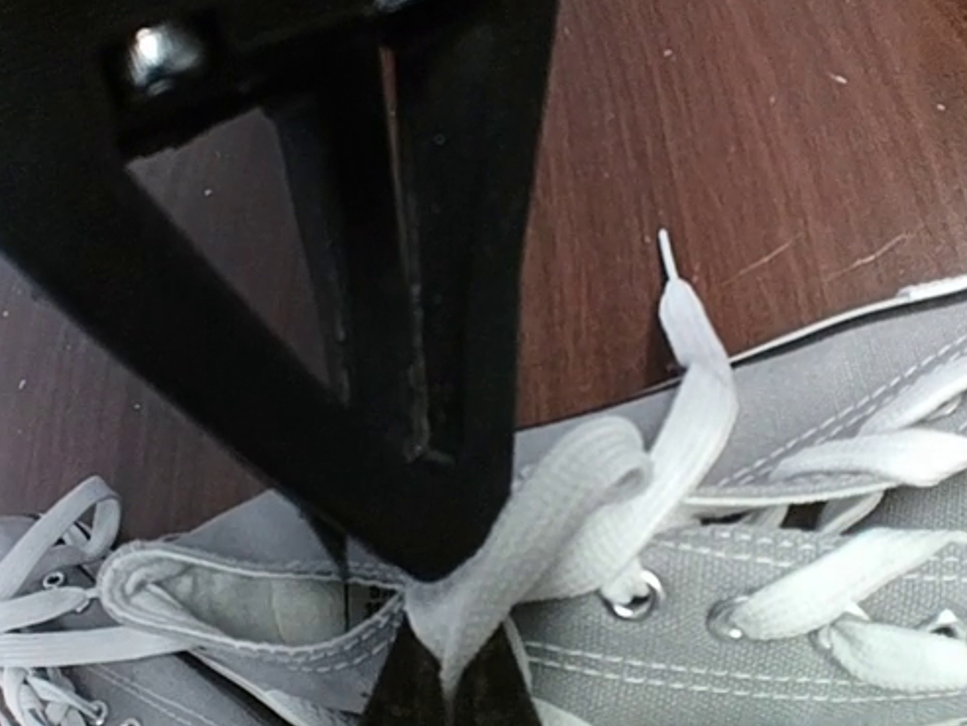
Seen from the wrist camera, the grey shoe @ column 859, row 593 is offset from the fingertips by 2.2 inches to the right.
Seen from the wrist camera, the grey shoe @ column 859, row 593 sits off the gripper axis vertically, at 0.8 inches up.
